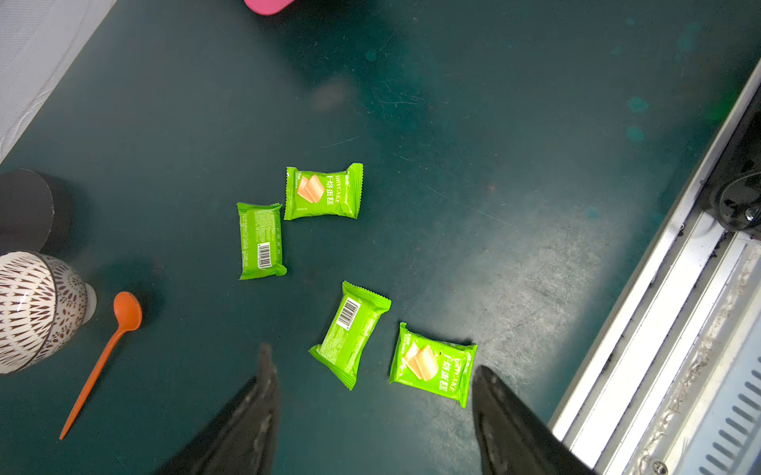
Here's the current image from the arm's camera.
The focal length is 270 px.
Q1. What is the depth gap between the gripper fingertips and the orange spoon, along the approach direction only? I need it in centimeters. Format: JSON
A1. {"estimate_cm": 16.2}

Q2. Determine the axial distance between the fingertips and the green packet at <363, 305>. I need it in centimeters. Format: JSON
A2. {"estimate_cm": 13.5}

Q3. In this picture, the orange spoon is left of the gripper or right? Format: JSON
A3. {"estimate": "left"}

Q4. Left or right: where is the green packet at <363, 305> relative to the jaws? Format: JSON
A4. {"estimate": "left"}

